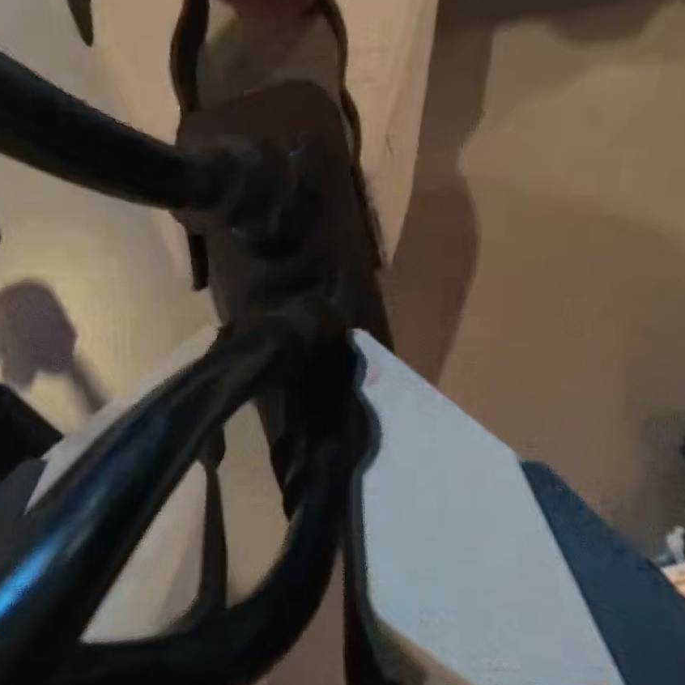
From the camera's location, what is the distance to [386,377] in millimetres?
115

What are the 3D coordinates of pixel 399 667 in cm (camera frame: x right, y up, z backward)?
(0.6, -3.5, -6.7)

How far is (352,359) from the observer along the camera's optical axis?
4.86 inches

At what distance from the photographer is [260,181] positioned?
0.388 ft

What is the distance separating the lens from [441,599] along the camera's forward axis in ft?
0.240

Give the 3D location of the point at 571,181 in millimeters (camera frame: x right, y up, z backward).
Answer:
(90, 62, -275)

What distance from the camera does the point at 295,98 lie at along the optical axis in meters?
0.154

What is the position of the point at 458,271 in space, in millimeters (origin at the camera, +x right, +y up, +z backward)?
(43, 25, -256)

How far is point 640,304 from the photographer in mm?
262

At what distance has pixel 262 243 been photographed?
0.126 meters

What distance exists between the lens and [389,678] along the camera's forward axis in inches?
2.71

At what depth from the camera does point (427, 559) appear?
0.256ft
